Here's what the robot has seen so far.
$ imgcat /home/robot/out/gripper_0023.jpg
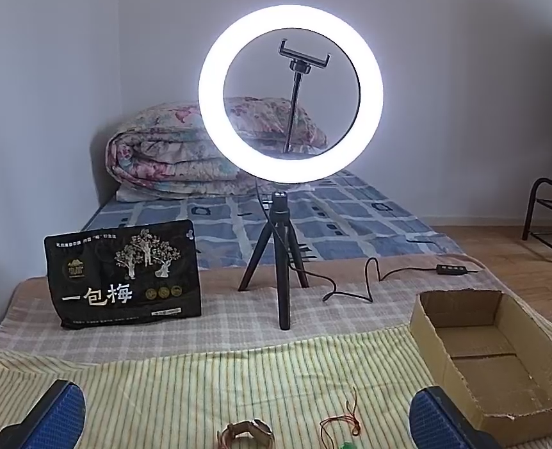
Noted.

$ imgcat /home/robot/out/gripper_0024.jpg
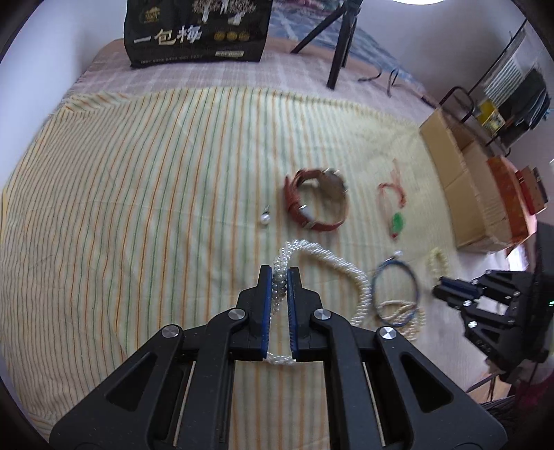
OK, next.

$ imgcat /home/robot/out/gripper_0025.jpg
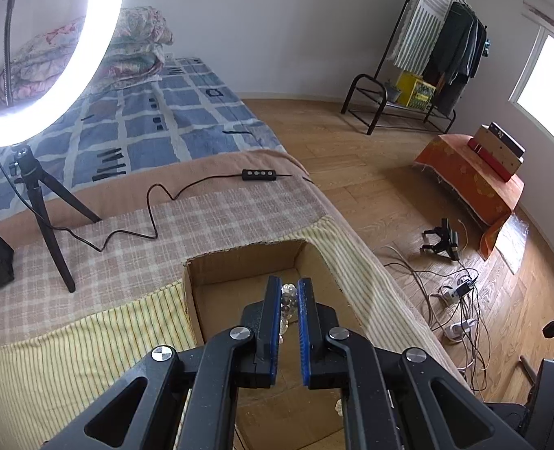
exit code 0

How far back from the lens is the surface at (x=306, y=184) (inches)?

19.5 inches

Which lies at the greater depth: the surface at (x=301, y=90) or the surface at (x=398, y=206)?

The surface at (x=301, y=90)

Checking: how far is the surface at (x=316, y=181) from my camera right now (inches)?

42.6 inches

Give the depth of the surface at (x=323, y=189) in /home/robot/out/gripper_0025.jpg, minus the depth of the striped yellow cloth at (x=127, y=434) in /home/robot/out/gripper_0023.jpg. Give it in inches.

27.6 inches

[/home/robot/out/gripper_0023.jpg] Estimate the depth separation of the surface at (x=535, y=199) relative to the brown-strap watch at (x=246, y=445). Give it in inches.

58.1 inches

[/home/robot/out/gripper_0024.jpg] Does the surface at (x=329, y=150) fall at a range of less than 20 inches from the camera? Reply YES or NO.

YES

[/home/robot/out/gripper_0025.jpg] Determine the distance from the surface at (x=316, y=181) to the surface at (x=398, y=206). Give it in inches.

16.7 inches

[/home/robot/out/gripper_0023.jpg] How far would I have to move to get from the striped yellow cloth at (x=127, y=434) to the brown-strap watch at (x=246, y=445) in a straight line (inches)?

5.1 inches

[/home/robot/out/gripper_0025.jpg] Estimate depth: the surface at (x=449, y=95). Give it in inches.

64.1 inches

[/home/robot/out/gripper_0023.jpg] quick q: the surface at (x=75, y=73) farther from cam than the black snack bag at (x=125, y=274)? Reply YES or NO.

YES

